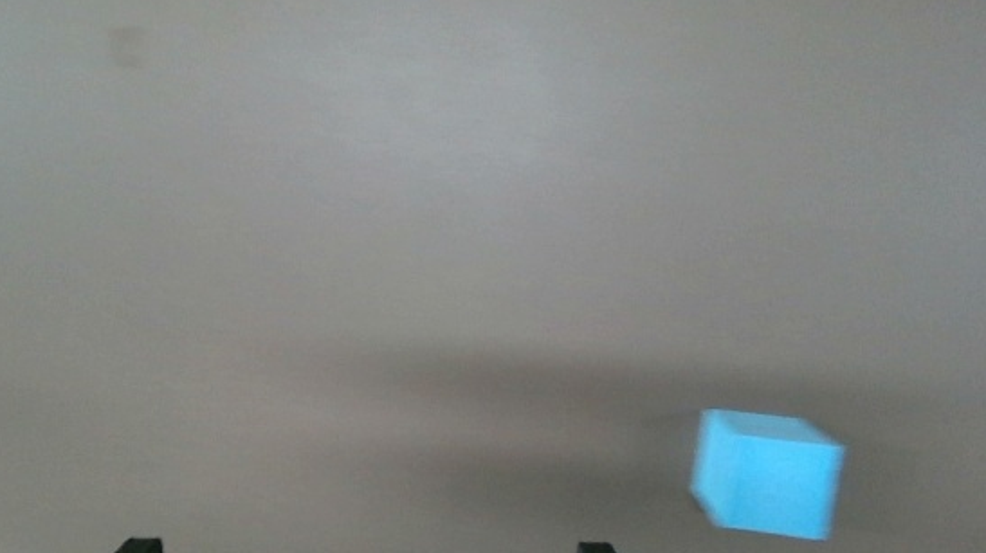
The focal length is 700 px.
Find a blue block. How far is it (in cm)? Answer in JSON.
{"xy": [765, 476], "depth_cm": 42.9}
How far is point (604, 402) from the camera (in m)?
0.49
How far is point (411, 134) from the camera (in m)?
0.48
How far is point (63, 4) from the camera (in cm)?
49.2
